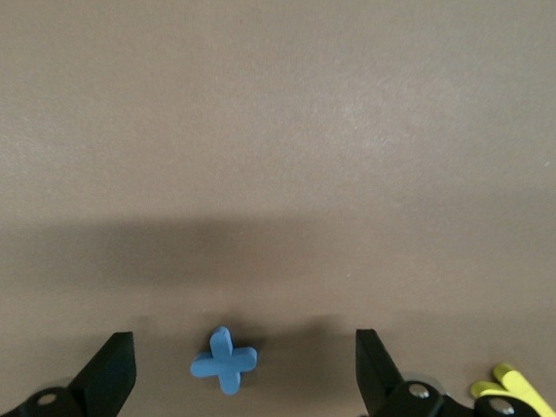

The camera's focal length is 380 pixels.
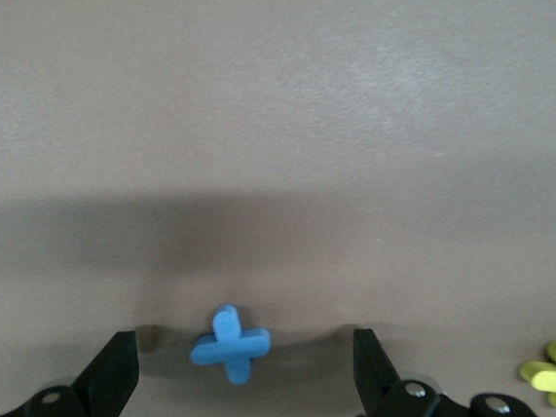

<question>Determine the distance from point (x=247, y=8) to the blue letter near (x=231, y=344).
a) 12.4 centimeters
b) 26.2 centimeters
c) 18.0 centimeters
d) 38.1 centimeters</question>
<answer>a) 12.4 centimeters</answer>
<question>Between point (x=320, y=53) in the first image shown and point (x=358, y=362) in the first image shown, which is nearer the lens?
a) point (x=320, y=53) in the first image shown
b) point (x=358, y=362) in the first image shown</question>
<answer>b) point (x=358, y=362) in the first image shown</answer>
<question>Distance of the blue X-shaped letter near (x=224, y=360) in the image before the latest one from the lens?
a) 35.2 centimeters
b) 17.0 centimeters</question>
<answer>b) 17.0 centimeters</answer>
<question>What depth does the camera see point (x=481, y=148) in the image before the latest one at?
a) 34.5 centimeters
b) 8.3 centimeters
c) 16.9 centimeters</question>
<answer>c) 16.9 centimeters</answer>
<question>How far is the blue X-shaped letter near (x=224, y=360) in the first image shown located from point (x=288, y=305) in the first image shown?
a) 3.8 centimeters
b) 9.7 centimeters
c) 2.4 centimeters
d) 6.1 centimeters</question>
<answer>a) 3.8 centimeters</answer>
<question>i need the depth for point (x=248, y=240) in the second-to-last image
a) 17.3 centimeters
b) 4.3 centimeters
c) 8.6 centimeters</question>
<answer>a) 17.3 centimeters</answer>
